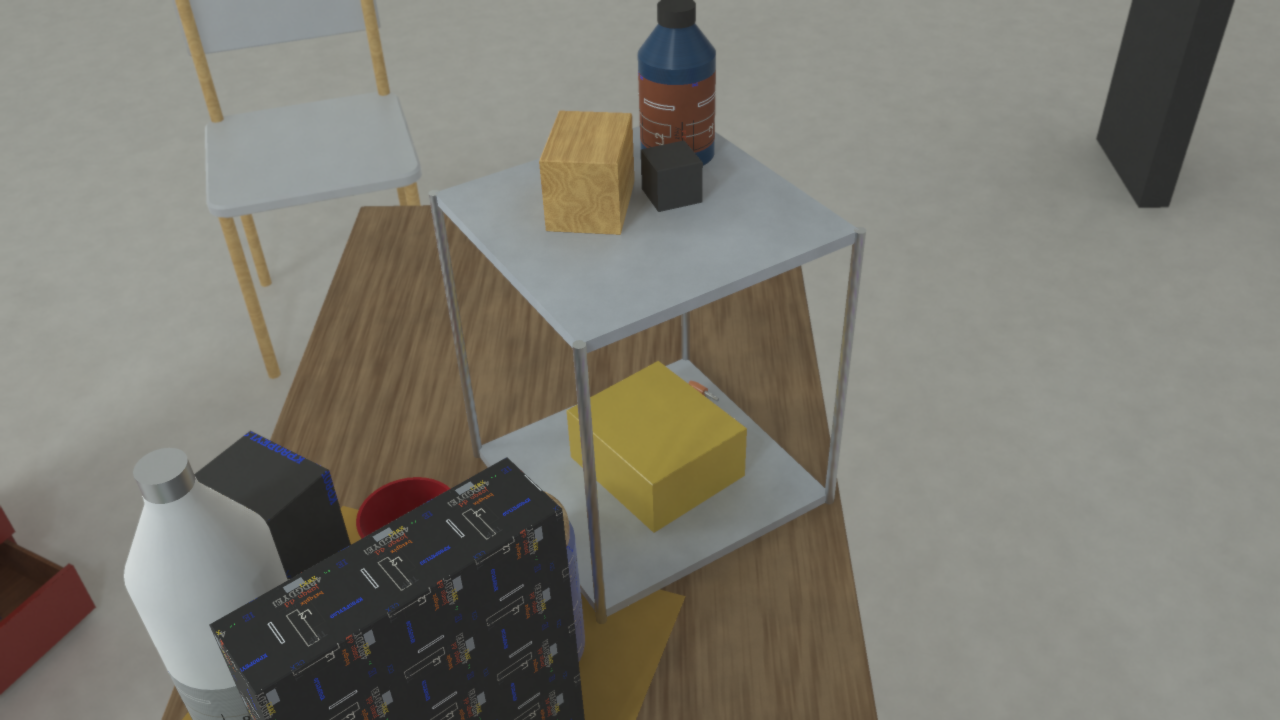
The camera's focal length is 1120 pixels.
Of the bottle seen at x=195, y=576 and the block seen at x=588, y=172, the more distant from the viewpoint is the block.
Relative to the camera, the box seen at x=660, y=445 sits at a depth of 98.6 cm.
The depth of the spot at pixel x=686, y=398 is 103.3 cm.
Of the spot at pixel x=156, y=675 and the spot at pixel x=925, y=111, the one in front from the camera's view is the spot at pixel x=156, y=675.
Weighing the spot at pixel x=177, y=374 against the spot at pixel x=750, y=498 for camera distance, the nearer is the spot at pixel x=750, y=498.
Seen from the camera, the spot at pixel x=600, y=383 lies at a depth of 116.4 cm.
